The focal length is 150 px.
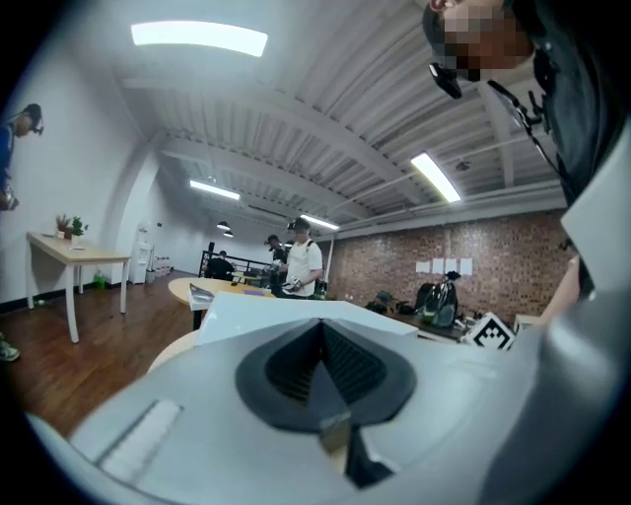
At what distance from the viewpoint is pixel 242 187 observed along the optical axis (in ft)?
11.916

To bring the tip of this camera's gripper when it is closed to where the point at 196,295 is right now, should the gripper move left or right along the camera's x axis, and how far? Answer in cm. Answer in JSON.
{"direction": "left", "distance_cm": 70.8}

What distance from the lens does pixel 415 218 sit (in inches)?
112.44

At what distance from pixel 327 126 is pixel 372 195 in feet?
6.595

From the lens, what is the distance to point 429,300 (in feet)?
3.428

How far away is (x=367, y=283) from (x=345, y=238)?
1757 millimetres

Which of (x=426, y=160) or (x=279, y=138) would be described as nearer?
(x=426, y=160)

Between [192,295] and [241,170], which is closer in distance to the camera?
[192,295]

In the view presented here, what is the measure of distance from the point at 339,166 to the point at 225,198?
3591 mm

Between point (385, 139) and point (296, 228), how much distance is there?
5.477 ft

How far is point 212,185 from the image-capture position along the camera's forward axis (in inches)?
100.94

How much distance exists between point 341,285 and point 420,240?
103.33 inches

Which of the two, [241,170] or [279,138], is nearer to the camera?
[279,138]

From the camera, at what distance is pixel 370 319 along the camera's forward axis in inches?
12.83

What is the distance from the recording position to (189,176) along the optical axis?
3.031 meters

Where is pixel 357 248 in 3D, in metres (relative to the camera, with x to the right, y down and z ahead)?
(1.287, 0.046, 4.298)

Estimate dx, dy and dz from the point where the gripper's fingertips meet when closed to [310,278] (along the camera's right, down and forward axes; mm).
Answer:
(-48, 265, 1331)

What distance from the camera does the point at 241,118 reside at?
153.9cm

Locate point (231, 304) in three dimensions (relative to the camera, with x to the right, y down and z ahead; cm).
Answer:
(-17.1, 11.9, 27.1)

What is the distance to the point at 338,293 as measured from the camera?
4502mm

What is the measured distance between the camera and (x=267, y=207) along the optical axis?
422.7 cm

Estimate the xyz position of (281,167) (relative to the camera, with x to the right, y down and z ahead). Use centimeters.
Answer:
(-62.8, -153.3, 262.9)

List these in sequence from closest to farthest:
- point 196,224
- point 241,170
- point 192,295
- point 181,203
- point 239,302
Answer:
1. point 239,302
2. point 192,295
3. point 241,170
4. point 181,203
5. point 196,224

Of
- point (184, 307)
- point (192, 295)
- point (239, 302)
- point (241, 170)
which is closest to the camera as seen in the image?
point (239, 302)

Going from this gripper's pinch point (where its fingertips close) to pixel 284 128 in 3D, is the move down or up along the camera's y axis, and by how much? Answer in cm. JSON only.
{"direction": "up", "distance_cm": 169.0}

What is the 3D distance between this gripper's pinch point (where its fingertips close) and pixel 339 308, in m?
0.326

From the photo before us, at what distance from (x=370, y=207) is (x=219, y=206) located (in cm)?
460.9
